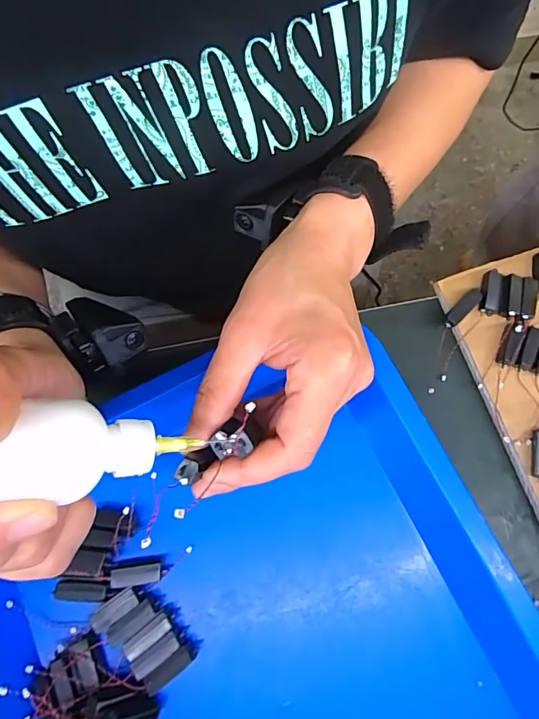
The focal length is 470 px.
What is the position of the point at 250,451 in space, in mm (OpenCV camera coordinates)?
(-7, 38, 202)

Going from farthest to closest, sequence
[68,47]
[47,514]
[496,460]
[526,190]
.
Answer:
[526,190] > [496,460] > [68,47] > [47,514]

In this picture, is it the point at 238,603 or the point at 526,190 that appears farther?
the point at 526,190

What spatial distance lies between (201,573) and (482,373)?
21.0 centimetres

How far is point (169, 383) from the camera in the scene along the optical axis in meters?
0.274

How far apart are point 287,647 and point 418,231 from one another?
247 millimetres

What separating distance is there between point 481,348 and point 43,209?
275 mm

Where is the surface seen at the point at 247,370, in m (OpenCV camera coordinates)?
(-0.010, 0.004, 0.217)

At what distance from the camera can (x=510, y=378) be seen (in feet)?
0.967

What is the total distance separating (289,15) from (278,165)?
0.254ft

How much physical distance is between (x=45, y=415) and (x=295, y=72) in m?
0.185

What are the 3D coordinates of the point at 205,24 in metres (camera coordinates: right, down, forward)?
(-0.027, -0.141, 0.190)

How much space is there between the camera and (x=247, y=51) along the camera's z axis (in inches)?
7.96

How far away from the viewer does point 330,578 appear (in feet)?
0.930

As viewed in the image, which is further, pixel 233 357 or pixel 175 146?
pixel 175 146

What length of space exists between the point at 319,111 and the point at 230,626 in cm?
28.5

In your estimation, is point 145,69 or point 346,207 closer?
point 145,69

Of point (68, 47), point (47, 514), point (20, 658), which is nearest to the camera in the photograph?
point (47, 514)

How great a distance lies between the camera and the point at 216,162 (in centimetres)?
25.2

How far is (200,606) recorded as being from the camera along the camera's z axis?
0.929 ft

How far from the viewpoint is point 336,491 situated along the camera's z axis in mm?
294

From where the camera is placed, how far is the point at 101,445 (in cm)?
17.1

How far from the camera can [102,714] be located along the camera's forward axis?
25.3 centimetres
